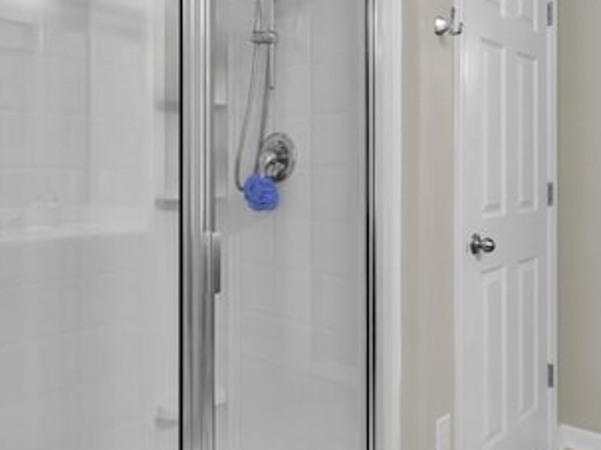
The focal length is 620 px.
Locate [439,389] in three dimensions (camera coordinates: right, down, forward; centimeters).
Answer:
(40, 47, 182)

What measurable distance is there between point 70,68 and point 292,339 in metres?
0.87

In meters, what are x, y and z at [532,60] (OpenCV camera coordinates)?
(0.88, -0.62, 2.29)

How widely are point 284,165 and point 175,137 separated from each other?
372 millimetres

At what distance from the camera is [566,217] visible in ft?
8.35

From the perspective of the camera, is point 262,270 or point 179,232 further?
point 262,270

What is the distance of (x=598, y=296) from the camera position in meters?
2.50

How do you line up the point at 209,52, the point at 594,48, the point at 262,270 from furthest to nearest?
the point at 594,48
the point at 262,270
the point at 209,52

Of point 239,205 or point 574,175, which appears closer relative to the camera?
point 239,205

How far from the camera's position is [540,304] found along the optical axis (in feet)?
7.95

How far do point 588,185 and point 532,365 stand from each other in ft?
2.48

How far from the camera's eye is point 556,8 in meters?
2.44

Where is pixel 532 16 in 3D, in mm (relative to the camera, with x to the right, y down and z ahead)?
(873, -785, 2275)

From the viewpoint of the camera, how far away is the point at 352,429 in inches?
70.3

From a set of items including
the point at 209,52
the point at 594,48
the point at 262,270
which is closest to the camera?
the point at 209,52

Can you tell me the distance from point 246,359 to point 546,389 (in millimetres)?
1517

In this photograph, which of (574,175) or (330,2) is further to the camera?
(574,175)

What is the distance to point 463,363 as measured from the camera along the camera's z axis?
1922mm

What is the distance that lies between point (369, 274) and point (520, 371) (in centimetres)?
88

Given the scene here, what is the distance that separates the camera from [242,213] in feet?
4.83

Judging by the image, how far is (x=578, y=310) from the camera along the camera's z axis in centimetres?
255

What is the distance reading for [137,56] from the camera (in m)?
1.39

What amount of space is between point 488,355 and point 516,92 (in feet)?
3.05
